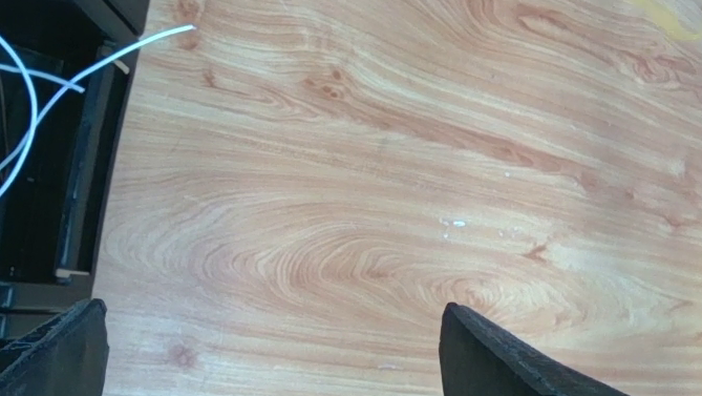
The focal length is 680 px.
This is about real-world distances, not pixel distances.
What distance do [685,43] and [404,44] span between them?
11.58 inches

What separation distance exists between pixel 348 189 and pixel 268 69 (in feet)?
0.269

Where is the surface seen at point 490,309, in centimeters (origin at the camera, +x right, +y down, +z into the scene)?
(9.0, 7.4, 45.8)

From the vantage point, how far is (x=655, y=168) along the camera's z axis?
564 mm

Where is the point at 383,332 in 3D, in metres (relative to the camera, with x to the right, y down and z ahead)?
(0.018, 0.080, 0.407)

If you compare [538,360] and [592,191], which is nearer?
[538,360]

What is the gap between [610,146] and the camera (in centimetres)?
53.2

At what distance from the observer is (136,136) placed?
0.325 metres

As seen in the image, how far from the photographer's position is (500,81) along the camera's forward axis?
468 millimetres

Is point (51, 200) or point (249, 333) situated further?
point (249, 333)

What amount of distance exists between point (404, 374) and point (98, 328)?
1.005 ft

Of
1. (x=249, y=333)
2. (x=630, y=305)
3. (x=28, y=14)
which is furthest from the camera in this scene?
(x=630, y=305)

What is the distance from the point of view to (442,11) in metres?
0.440

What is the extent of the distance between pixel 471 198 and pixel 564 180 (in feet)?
0.295

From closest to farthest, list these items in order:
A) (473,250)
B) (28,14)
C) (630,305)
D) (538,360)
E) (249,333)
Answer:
(538,360) < (28,14) < (249,333) < (473,250) < (630,305)

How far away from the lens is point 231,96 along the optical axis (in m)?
0.354

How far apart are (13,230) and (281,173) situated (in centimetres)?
14.2

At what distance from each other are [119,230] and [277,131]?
0.102 m

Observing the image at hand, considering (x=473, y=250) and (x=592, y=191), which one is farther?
(x=592, y=191)

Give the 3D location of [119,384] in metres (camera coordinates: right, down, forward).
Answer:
(-0.112, 0.090, 0.315)

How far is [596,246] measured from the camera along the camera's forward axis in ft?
1.712

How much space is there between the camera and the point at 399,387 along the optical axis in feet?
1.356

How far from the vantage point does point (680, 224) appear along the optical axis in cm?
58.3
